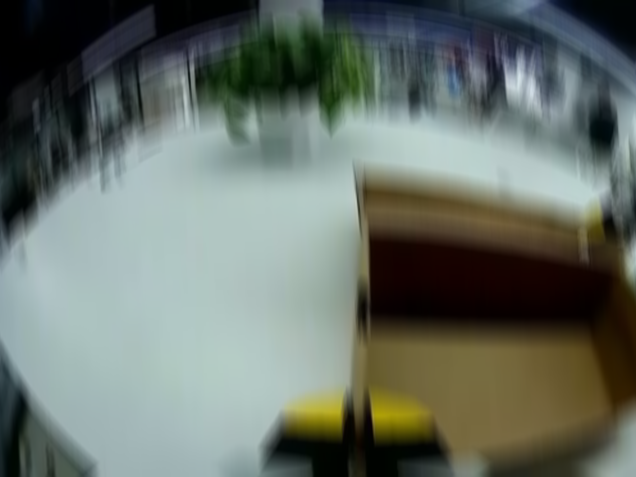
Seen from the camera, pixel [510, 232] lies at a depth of 28.0 centimetres.
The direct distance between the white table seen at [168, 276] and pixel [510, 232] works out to 43.0 centimetres.
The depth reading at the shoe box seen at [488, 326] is 20.0 centimetres.
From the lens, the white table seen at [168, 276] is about 29.4 centimetres away.
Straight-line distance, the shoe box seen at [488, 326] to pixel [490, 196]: 18.6 centimetres.
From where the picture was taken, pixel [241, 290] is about 26.9 centimetres away.
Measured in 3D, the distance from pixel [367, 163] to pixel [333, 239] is 26.0 centimetres.
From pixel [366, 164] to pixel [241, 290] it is 36.3 centimetres.
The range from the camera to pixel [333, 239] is 32.7 centimetres.
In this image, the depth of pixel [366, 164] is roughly 51.6 centimetres.
